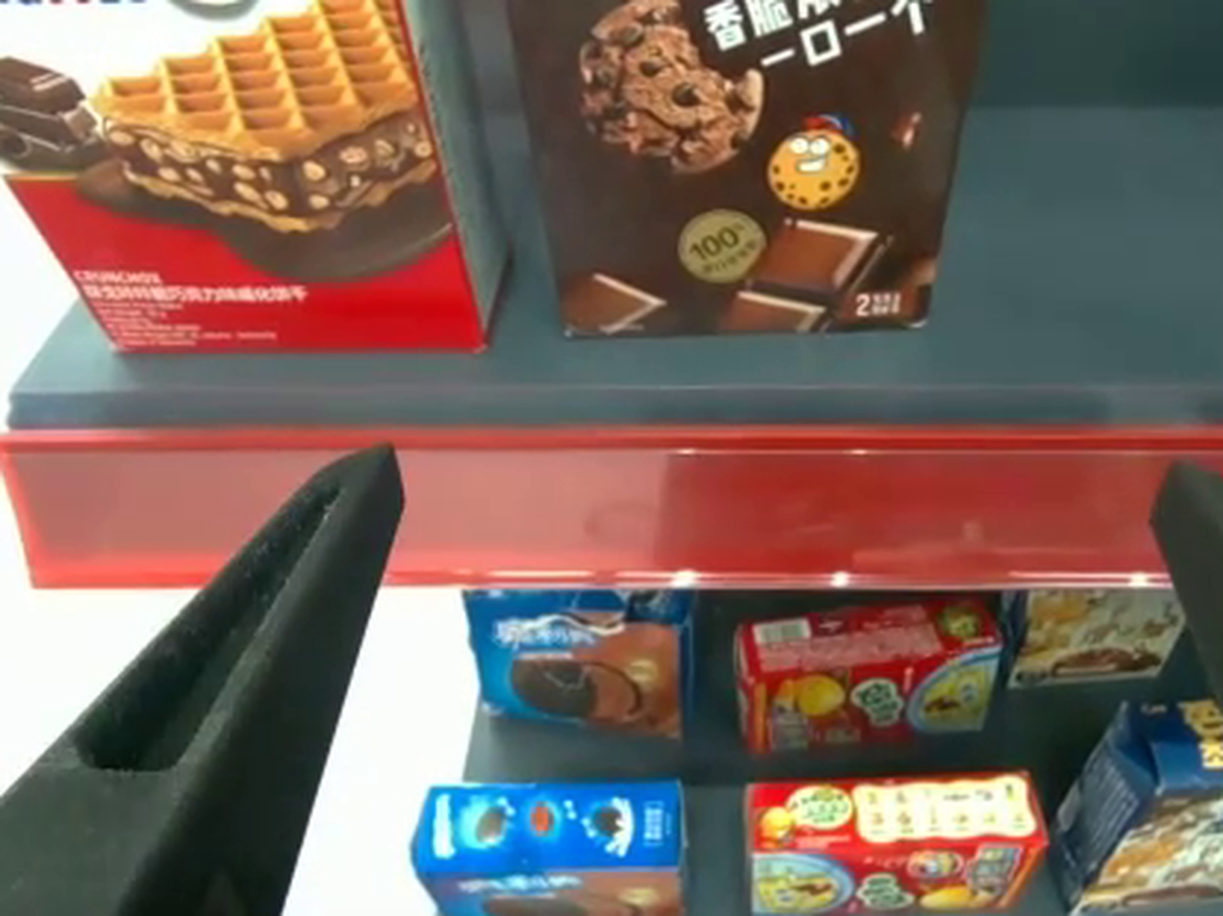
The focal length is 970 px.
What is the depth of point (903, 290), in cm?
22.8
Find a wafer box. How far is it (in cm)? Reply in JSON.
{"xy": [234, 142], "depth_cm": 19.6}
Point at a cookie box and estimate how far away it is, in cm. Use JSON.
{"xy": [909, 840], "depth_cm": 47.9}
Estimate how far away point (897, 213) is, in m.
0.213
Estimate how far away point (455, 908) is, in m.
0.500
